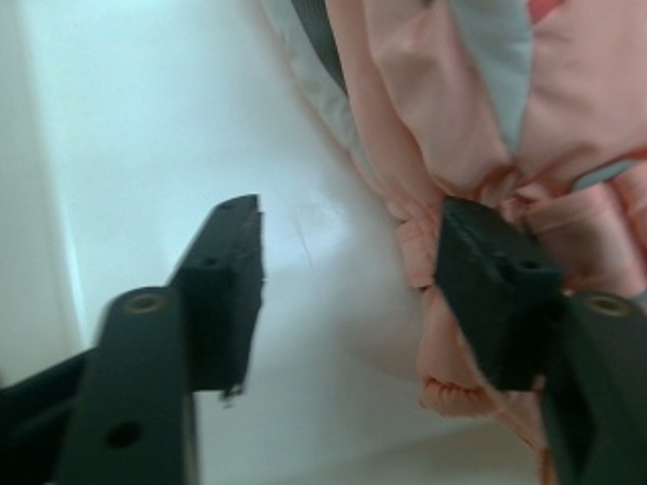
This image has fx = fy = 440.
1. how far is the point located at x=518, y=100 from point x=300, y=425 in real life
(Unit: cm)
Around 12.4 centimetres, point to point.
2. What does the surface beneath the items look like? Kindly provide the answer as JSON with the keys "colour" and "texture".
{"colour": "white", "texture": "smooth"}
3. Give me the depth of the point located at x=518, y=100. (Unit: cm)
Roughly 7.9 centimetres.
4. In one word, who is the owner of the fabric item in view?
Unknown
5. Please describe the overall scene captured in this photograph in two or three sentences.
The photograph shows two dark gripper fingers reaching down from the lower part of the frame over a smooth, pale surface. On the right lies a gathered fabric item, mostly salmon pink with grey panels and a small touch of red. The fabric has elasticated or cinched sections, and part of it lies behind the right-hand finger.
